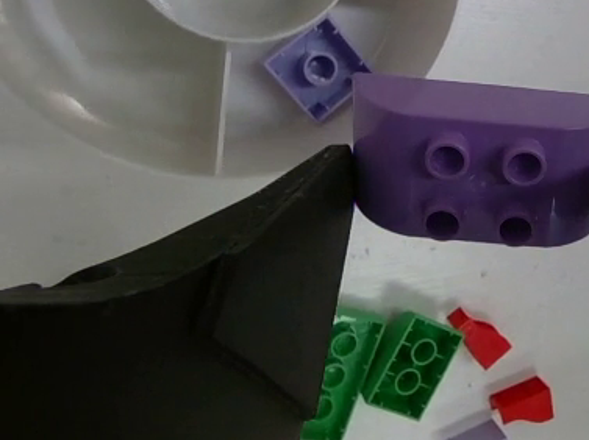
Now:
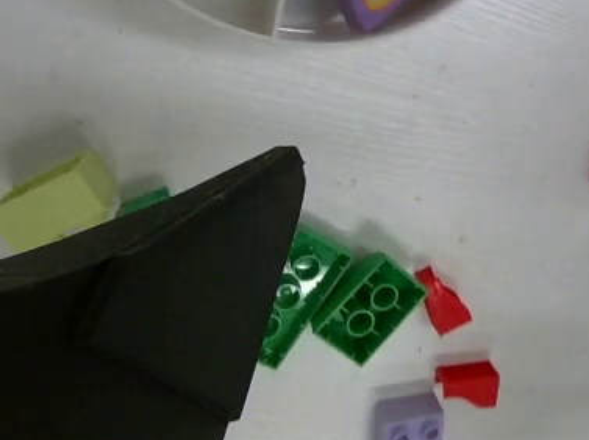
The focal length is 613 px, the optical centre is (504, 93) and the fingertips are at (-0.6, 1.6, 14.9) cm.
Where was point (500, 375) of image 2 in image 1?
[550, 387]
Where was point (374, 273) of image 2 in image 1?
[408, 333]
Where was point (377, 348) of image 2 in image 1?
[429, 399]
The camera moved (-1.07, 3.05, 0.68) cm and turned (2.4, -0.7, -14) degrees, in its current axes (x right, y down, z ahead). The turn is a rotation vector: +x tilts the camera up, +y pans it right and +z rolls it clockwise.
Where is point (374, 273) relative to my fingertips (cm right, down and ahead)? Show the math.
Match in image 1: (408, 333)
Lens distortion: small
With the camera's turn undone = (408, 333) rotated by (-2.4, 0.7, 14) degrees = (355, 332)
Disparity in y = 332 - 273 = 59 px
Pixels from centre = 332 - 93 = 239 px
Depth = (focal length * move down - pixels from centre * move ahead) / disparity = (613 * 3.05 - 239 * 0.68) / 59 = (1869.65 - 162.52) / 59 = 1707.13 / 59 = 28.9 cm
Right of the camera = (x - centre x) * depth / focal length = (374 - 504) * 28.9 / 613 = -6.1 cm
Down from the camera = (y - centre y) * depth / focal length = (273 - 93) * 28.9 / 613 = 8.5 cm
From the fingertips = (right, down, depth) - fingertips = (-6.1, 8.5, 28.9) - (-0.6, 1.6, 14.9) = (-5.5, 6.9, 14.0) cm
Between the fingers? no
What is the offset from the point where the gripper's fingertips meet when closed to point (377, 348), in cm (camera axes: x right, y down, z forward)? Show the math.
Match in image 1: (429, 399)
Lens distortion: small
With the camera's turn undone = (429, 399) rotated by (-2.4, 0.7, 14) degrees = (359, 404)
Disparity in y = 404 - 348 = 56 px
Pixels from centre = 404 - 93 = 311 px
Depth = (focal length * move down - pixels from centre * move ahead) / disparity = (613 * 3.05 - 311 * 0.68) / 56 = (1869.65 - 211.48) / 56 = 1658.17 / 56 = 29.6 cm
Right of the camera = (x - centre x) * depth / focal length = (377 - 504) * 29.6 / 613 = -6.1 cm
Down from the camera = (y - centre y) * depth / focal length = (348 - 93) * 29.6 / 613 = 12.3 cm
From the fingertips = (right, down, depth) - fingertips = (-6.1, 12.3, 29.6) - (-0.6, 1.6, 14.9) = (-5.5, 10.7, 14.7) cm
Between the fingers? no
